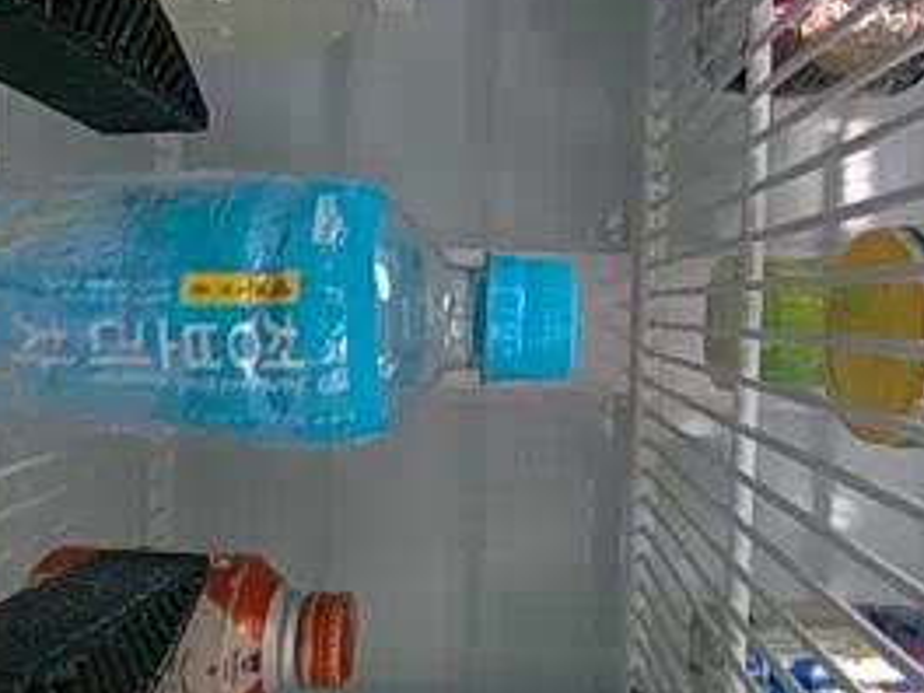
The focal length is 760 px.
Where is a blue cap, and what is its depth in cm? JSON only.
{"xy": [530, 292], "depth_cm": 17.8}
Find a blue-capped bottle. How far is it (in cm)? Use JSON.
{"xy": [211, 302], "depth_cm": 16.0}
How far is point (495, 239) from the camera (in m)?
0.462
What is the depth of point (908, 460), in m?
0.473
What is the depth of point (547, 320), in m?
0.178
